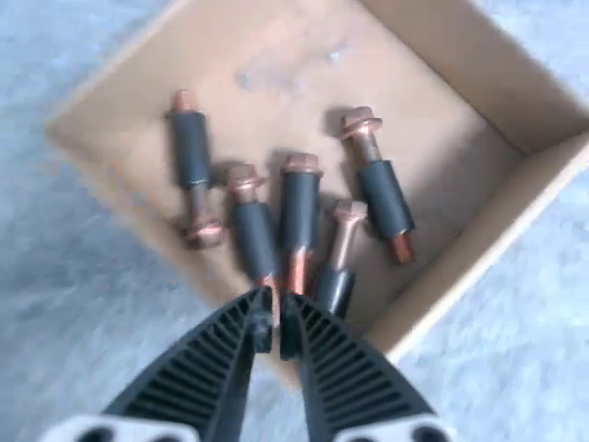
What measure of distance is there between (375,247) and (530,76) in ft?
0.319

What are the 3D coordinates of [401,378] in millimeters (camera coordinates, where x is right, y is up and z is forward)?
(20, -33, 87)

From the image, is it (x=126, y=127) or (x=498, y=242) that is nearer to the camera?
(x=498, y=242)

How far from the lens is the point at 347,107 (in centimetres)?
20.6

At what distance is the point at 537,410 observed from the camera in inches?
7.59

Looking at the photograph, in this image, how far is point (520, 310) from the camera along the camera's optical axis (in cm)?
19.8

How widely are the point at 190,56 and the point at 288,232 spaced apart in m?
0.086

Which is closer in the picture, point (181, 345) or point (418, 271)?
point (181, 345)

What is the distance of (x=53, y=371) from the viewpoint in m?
0.191

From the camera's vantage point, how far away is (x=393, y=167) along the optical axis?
20.3 cm

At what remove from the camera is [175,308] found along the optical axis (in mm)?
195

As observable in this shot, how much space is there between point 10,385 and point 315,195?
6.51 inches

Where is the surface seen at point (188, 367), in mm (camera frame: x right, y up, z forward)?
(-25, -31, 88)

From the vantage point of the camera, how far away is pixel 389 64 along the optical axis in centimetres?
20.9

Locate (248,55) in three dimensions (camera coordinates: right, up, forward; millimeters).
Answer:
(-28, 82, 205)

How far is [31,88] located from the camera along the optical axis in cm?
20.6

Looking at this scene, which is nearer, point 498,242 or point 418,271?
point 498,242

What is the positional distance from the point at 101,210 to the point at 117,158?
26 millimetres

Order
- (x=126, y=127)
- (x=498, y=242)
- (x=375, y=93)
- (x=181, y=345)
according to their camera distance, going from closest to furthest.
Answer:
(x=181, y=345), (x=498, y=242), (x=126, y=127), (x=375, y=93)

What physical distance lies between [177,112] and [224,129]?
0.023 m

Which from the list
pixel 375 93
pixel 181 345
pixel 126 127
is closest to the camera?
pixel 181 345

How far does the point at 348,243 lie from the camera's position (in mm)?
190
